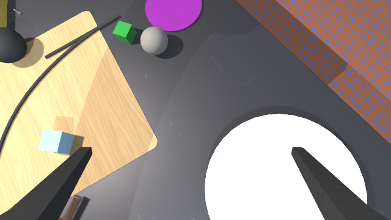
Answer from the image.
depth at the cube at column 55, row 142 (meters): 0.356
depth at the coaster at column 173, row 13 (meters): 0.420
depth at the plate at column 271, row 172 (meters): 0.342
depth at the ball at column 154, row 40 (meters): 0.371
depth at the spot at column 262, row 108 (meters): 0.369
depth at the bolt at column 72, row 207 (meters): 0.345
